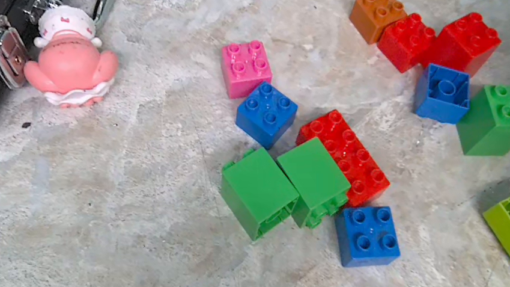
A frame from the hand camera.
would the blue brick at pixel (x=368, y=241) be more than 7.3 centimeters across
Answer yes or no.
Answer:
no
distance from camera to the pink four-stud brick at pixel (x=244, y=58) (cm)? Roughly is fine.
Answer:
30
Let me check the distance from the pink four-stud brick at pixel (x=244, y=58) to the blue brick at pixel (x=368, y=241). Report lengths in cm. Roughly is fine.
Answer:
15
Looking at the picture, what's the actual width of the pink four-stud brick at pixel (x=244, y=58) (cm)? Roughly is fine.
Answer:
3
